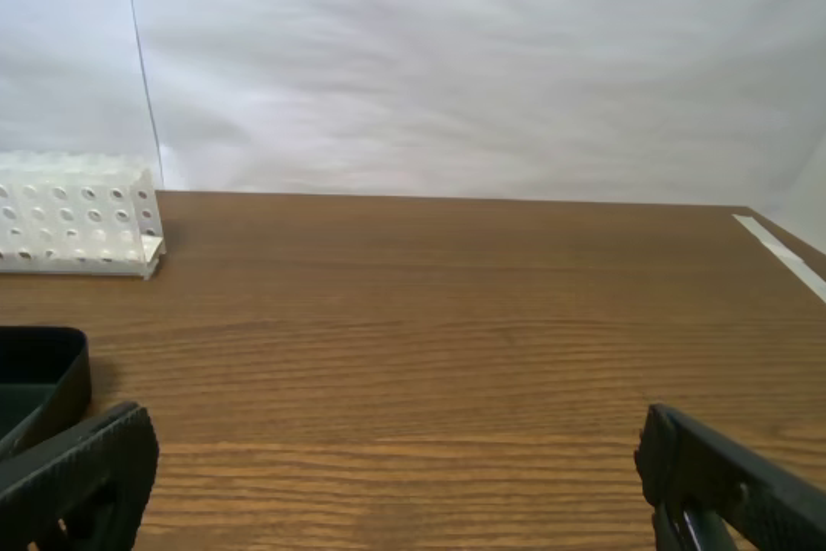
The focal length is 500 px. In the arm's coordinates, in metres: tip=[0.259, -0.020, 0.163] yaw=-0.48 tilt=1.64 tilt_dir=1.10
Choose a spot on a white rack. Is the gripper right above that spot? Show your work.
White rack: pixel (16, 211)
Where the gripper would land: below the picture
Offset right in the picture ≈ -0.326 m
Offset up in the picture ≈ 0.282 m
Picture right, in the arm's axes = (cos(yaw), sin(yaw)) = (cos(-0.48), sin(-0.48)) = (0.887, -0.462)
Picture up, in the arm's axes = (-sin(yaw), cos(yaw)) = (0.462, 0.887)
Move = offset right · picture right + offset up · picture up = -0.326 · (0.887, -0.462) + 0.282 · (0.462, 0.887) = (-0.159, 0.401) m
Target = tip + move = (0.259, -0.020) + (-0.159, 0.401) = (0.100, 0.381) m
Distance to move = √((-0.159)² + 0.401²) = 0.431 m
Lined up (within 0.02 m)? 0.431 ≥ 0.02, so no
